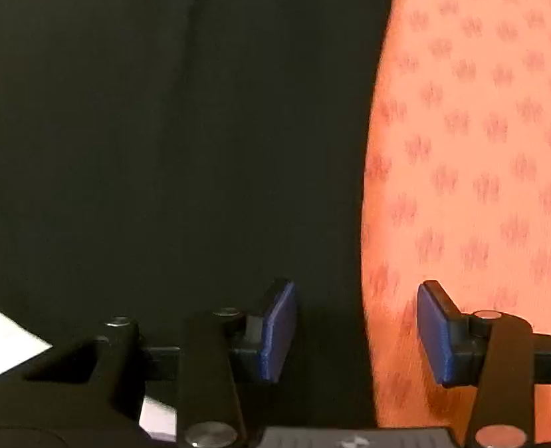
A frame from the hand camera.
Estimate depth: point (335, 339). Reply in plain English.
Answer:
Point (335, 339) is at a depth of 18.1 centimetres.
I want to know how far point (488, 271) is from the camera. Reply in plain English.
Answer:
The range from the camera to point (488, 271) is 17.4 centimetres.
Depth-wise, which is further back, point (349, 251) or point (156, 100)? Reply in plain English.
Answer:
Of point (349, 251) and point (156, 100), the more distant from the viewpoint is point (156, 100).
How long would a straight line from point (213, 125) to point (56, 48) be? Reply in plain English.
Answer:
Between point (213, 125) and point (56, 48), the distance is 15.0 centimetres.
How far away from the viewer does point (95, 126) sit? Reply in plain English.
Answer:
From the viewpoint of this photo, point (95, 126) is 25.7 centimetres away.
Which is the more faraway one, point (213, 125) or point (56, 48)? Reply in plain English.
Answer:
Of the two, point (213, 125) and point (56, 48), the farther is point (56, 48).
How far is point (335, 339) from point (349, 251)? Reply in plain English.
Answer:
The real-world distance between point (335, 339) and point (349, 251) is approximately 3.5 centimetres.
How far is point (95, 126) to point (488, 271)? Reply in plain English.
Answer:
From point (95, 126) to point (488, 271) it is 21.0 centimetres.
